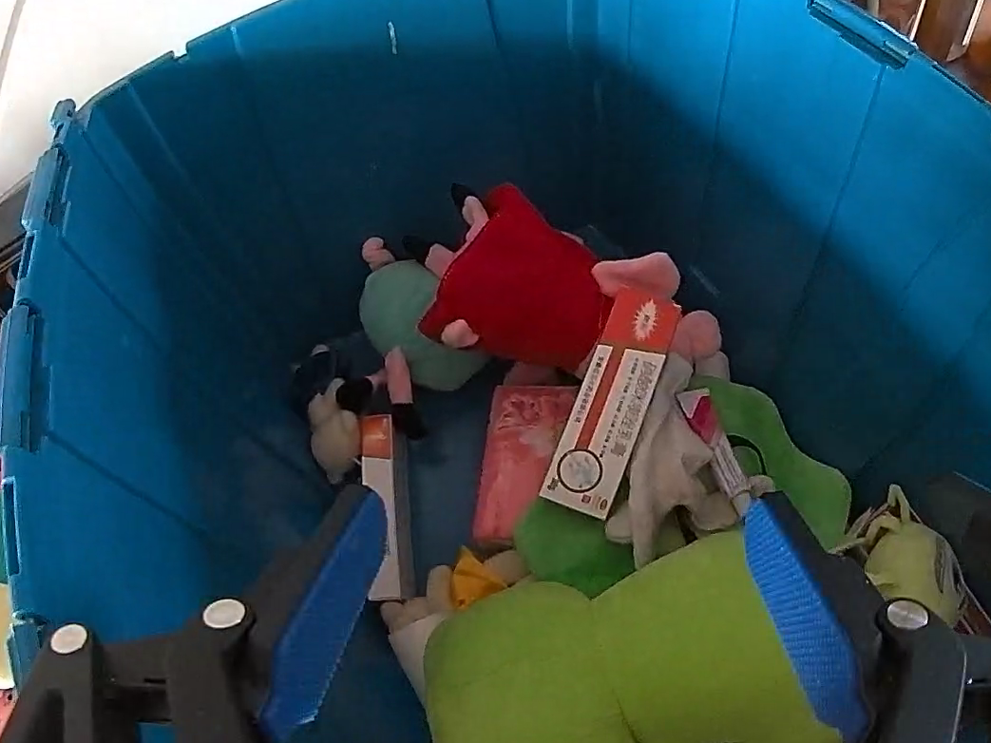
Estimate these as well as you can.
- Quick check: width of the orange-and-white box @ x=611, y=413, in centimetres? No need to be exact. Use a full sentence.
- In reality, the orange-and-white box @ x=611, y=413 is 4 cm wide.
- Straight-line distance, the bright green plush @ x=620, y=689 to the deep blue plastic bin @ x=658, y=100, in centimetres? No need to be exact. Use a full sentence.
- Going straight from the bright green plush @ x=620, y=689 to the deep blue plastic bin @ x=658, y=100 covers 36 cm.
- Check the length of the orange-and-white box @ x=611, y=413. Report lengths in centimetres. No need to be exact. Use a full sentence.
- Lengthwise, the orange-and-white box @ x=611, y=413 comes in at around 14 cm.
- Say which is nearer to the lens: the orange-and-white box @ x=611, y=413 or the bright green plush @ x=620, y=689. Use a full sentence.
- Of the two, the orange-and-white box @ x=611, y=413 and the bright green plush @ x=620, y=689, the one nearest the camera is the bright green plush.
- What depth does the camera see the deep blue plastic bin @ x=658, y=100 at, in centimetres? No need to be exact. Use a full sentence.
- From the viewpoint of this photo, the deep blue plastic bin @ x=658, y=100 is 38 cm away.
